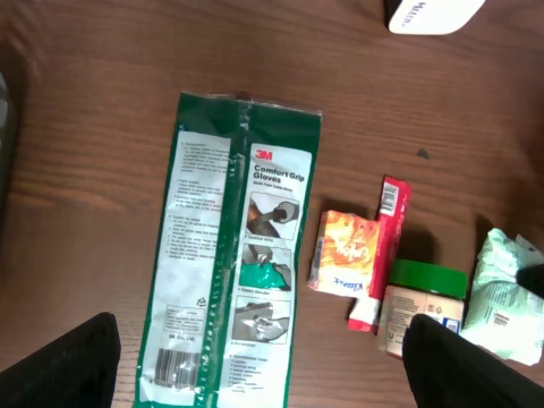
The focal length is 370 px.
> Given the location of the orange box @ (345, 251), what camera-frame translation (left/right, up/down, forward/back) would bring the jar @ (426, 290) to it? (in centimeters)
left 6.3 cm, up 3.0 cm, forward 2.7 cm
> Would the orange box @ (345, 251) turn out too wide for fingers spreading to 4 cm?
yes
